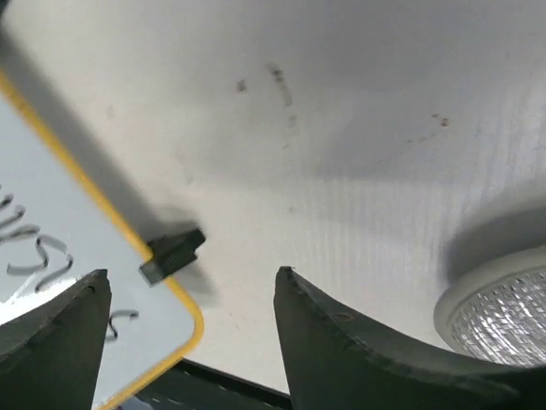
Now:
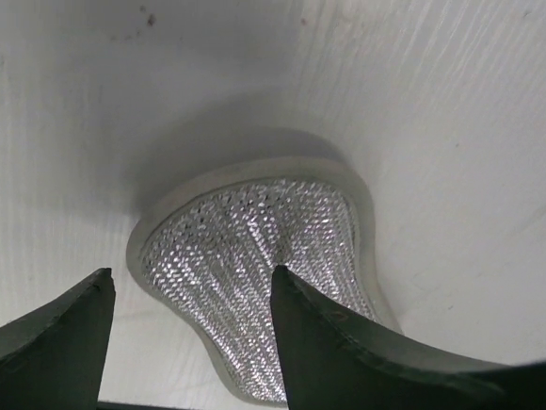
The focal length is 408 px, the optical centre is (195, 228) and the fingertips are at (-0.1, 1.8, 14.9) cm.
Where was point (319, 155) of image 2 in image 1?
out of view
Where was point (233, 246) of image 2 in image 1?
out of view
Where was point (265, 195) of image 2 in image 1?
out of view
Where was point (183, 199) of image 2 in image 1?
[493, 275]
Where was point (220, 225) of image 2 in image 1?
[544, 302]
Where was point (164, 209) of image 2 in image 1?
[472, 283]
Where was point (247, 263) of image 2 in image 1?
out of view
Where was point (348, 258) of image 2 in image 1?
out of view
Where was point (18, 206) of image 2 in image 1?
[335, 270]
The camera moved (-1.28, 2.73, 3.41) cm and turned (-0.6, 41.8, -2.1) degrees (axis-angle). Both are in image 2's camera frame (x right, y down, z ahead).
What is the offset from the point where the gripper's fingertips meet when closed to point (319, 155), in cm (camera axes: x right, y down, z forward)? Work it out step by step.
In image 1: out of view, so can't triangulate
Depth ≈ 15.1 cm
Right of the camera = (x - centre x) · depth / focal length = (319 - 195) · 15.1 / 408 = 4.6 cm
Down from the camera = (y - centre y) · depth / focal length = (155 - 228) · 15.1 / 408 = -2.7 cm
From the fingertips = (right, down, depth) - fingertips = (4.6, -2.7, 15.1) - (-0.1, 1.8, 14.9) = (4.7, -4.5, 0.2) cm
Between the fingers? no
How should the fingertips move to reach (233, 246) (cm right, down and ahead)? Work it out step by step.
In image 1: out of view, so can't triangulate
Depth ≈ 15.8 cm
Right of the camera = (x - centre x) · depth / focal length = (233 - 195) · 15.8 / 408 = 1.5 cm
Down from the camera = (y - centre y) · depth / focal length = (246 - 228) · 15.8 / 408 = 0.7 cm
From the fingertips = (right, down, depth) - fingertips = (1.5, 0.7, 15.8) - (-0.1, 1.8, 14.9) = (1.6, -1.1, 0.9) cm
Between the fingers? maybe
